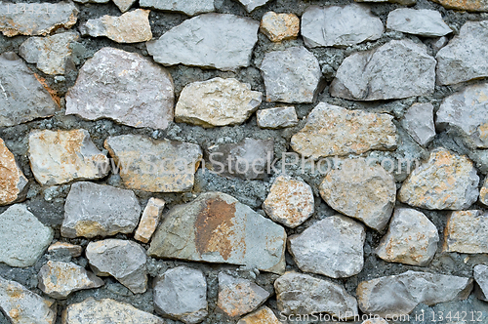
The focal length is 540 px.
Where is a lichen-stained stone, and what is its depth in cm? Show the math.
Pixel: (221, 234)
Opposite edges: (159, 225), (285, 242)
Apparent size = √((285 − 159)² + (242 − 225)²) = 127 px
True size ≈ 36.0 cm
Distance from the camera = focal length × true size ÷ apparent size = 540 × 36.0 ÷ 127 = 153.1 cm
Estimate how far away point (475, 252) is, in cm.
155.1
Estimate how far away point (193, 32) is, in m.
1.53
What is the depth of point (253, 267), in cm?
153.2
